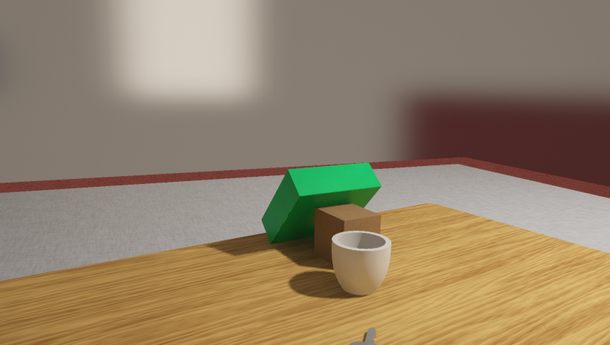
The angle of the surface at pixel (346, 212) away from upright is 90°.
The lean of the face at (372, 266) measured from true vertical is 4°.
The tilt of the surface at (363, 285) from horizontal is 69°.
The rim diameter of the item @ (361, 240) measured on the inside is 4 centimeters.
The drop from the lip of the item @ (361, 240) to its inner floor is 4 centimeters.
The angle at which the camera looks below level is 11°.
